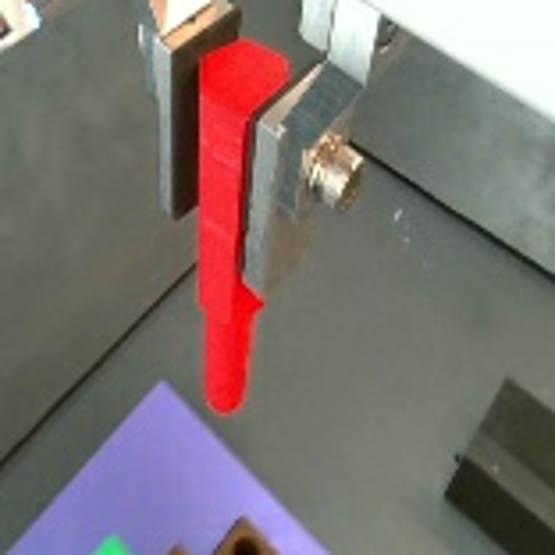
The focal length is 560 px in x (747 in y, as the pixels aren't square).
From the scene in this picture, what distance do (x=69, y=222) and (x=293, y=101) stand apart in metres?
0.384

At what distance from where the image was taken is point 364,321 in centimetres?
53.9

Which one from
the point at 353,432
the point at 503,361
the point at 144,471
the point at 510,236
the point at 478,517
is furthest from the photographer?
the point at 510,236

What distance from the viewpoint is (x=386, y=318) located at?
1.787ft

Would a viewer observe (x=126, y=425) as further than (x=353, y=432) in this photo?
No

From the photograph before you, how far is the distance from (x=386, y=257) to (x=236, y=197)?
0.470 m

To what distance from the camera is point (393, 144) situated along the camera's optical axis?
0.656 meters

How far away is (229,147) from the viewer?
0.129m

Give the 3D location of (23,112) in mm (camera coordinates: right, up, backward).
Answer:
(-208, 103, -440)

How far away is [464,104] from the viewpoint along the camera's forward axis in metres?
0.625

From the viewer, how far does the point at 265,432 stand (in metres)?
0.463

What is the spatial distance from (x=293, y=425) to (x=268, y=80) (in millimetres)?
360

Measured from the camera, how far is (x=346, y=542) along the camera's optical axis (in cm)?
42.1

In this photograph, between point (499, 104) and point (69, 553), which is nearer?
point (69, 553)

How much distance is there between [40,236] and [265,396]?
215mm

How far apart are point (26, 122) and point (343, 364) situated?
31.3 centimetres

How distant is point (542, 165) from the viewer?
59.6cm

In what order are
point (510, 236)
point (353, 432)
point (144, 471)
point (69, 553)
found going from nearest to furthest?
1. point (69, 553)
2. point (144, 471)
3. point (353, 432)
4. point (510, 236)

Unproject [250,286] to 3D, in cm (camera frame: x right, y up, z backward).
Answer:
(-0.7, -0.2, -14.3)

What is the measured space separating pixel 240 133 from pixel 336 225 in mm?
483

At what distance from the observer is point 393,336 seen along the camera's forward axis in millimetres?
534

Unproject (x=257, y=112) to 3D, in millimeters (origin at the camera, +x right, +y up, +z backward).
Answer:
(-5, 27, -126)

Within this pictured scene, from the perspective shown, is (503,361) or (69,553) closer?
(69,553)
